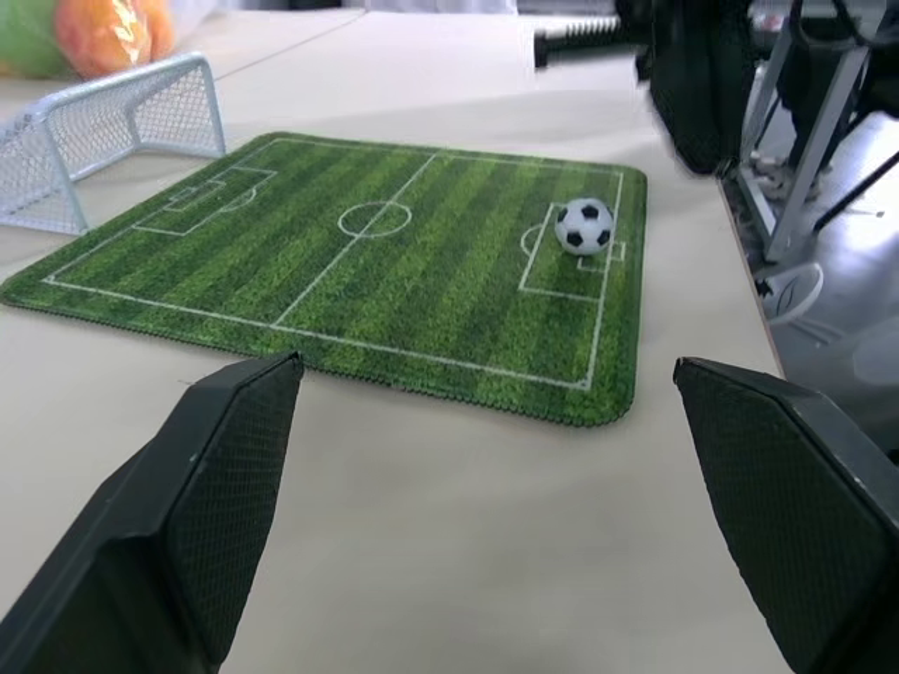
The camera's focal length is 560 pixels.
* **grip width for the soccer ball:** 2.1 centimetres
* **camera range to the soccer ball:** 21.0 centimetres
